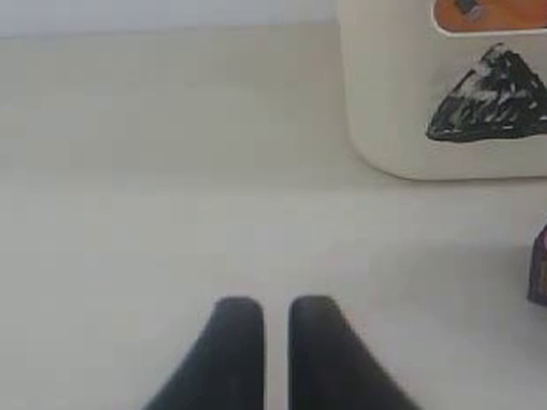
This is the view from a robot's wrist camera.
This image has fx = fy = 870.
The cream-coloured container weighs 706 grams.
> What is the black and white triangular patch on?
It is on the cream-coloured container.
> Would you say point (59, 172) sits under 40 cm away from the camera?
Nope.
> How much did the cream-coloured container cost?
I can't tell what it cost from the photo.
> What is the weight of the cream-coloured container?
The cream-coloured container weighs 706 grams.
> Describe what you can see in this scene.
Two dark gripper fingers reach in from the bottom over a plain, pale surface that is mostly empty. At the top right is part of a cream-coloured container with a black and white triangular patch and an orange area, and a small dark object is cut off at the right edge.
